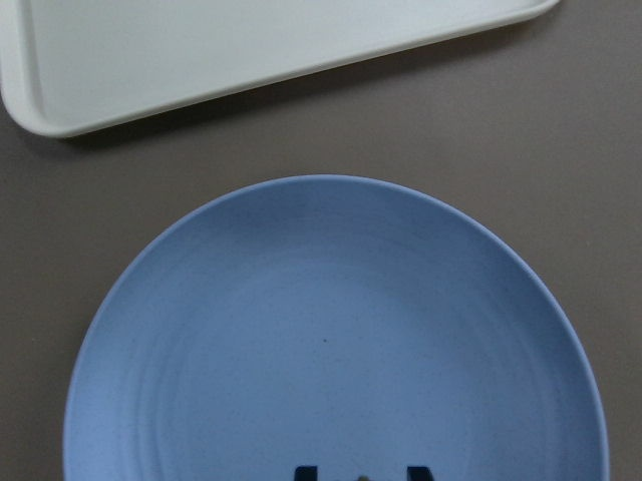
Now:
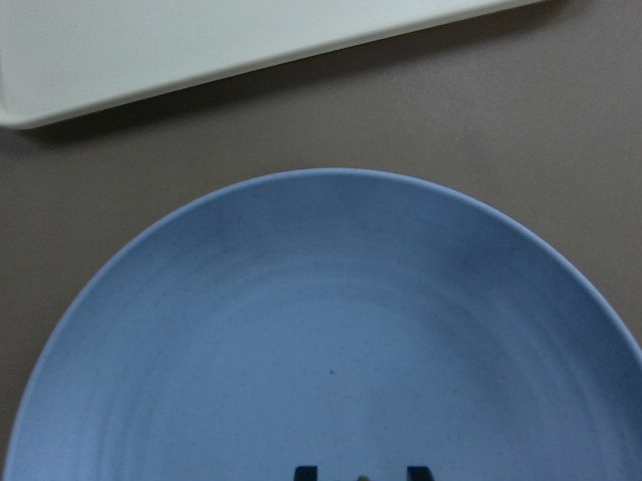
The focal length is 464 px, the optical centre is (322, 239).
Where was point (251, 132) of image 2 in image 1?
[257, 140]
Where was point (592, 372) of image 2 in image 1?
[537, 339]
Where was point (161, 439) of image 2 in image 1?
[185, 396]
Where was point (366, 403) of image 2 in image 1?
[355, 366]
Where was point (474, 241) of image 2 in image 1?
[443, 232]
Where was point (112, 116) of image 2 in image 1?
[138, 126]
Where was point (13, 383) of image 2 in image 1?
[60, 353]
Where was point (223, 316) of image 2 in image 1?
[235, 295]
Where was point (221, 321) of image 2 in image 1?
[234, 299]
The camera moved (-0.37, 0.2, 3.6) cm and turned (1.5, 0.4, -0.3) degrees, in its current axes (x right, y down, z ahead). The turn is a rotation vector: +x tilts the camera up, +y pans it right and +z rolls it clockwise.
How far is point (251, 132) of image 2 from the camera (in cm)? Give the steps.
Same point in image 1: (257, 140)
Lens distortion: small
Corrected for the turn = (257, 140) rotated by (-1.5, -0.4, 0.3) degrees = (255, 152)
Disparity in y = 152 - 132 = 20 px
Pixels from centre = 152 - 239 = -87 px
Depth = (focal length * move down - pixels from centre * move ahead) / disparity = (464 * 0.2 - (-87) * 3.6) / 20 = (92.8 - (-313.2)) / 20 = 406 / 20 = 20.3 cm
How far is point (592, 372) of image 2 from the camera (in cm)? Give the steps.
Same point in image 1: (537, 339)
Lens distortion: small
Corrected for the turn = (537, 339) rotated by (-1.5, -0.4, 0.3) degrees = (534, 353)
Disparity in x = 534 - 592 = -58 px
Pixels from centre = 534 - 322 = 212 px
Depth = (focal length * move right - pixels from centre * move ahead) / disparity = (464 * (-0.37) - 212 * 3.6) / (-58) = (-171.68 - 763.2) / (-58) = -934.88 / (-58) = 16.1 cm
